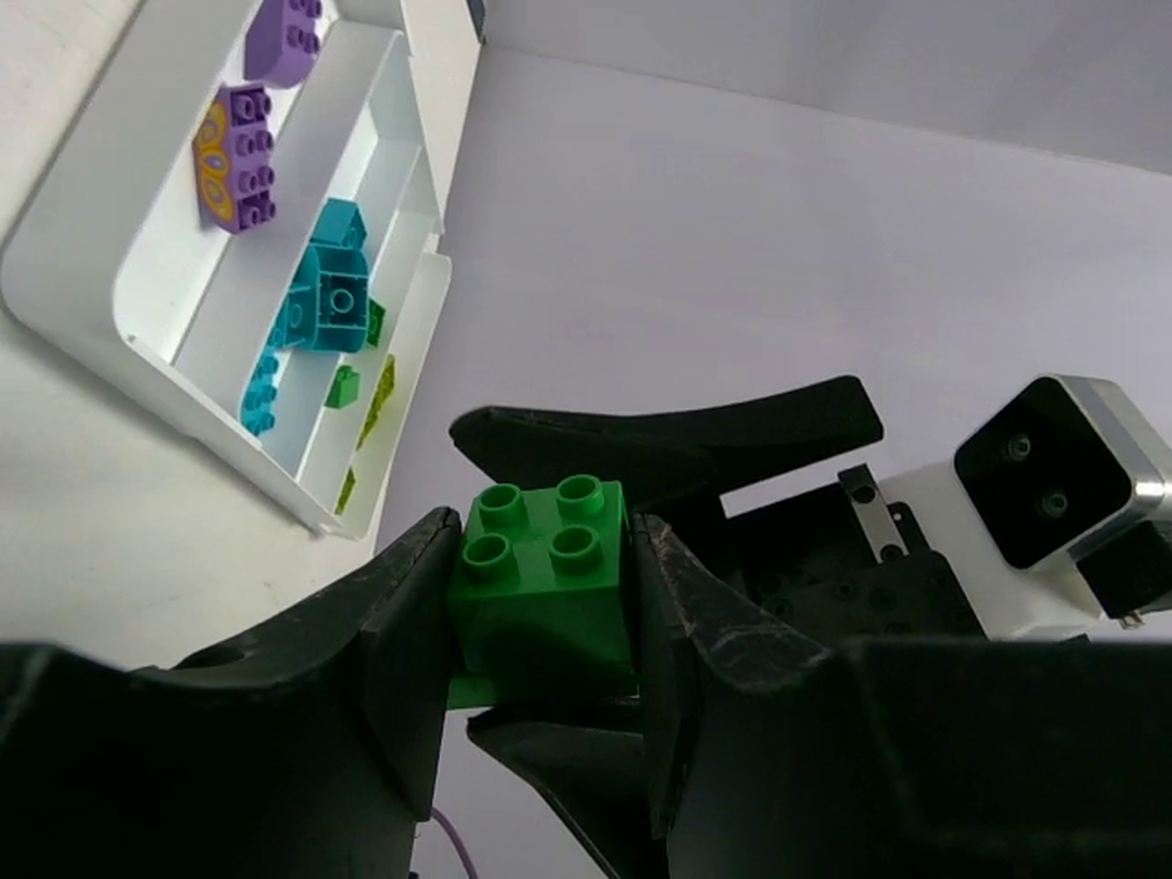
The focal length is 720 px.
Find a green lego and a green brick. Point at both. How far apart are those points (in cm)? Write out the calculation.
Green lego: at (343, 392), depth ~ 47.2 cm
Green brick: at (535, 596), depth ~ 12.3 cm
Gap across the image ~ 15.7 cm
Depth gap = 47.2 - 12.3 = 34.9 cm
Total distance = sqrt(gap across the image**2 + depth gap**2) = sqrt(15.7**2 + 34.9**2) = 38.3 cm
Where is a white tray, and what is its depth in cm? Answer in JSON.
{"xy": [165, 301], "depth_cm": 32.2}
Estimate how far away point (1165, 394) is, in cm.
75.2
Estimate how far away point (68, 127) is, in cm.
25.2
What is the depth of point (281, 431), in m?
0.434
